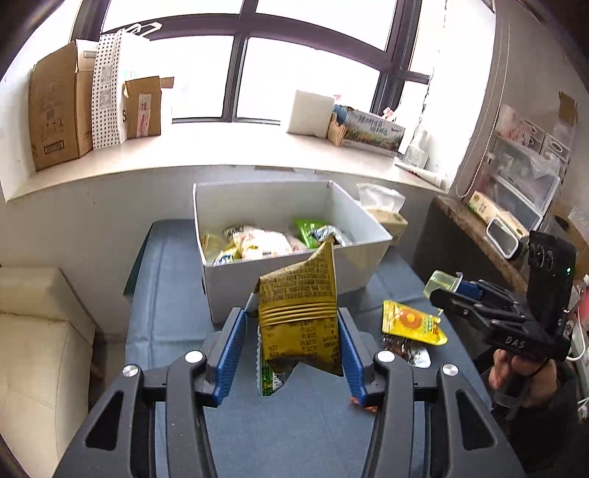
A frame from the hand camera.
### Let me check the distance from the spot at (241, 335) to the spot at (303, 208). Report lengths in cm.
About 40.7 cm apart.

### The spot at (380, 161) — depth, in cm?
Approximately 73.4 cm.

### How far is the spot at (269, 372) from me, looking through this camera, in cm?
It's about 10.0 cm away.

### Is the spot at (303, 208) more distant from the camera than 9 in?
Yes

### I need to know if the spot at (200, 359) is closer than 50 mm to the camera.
No

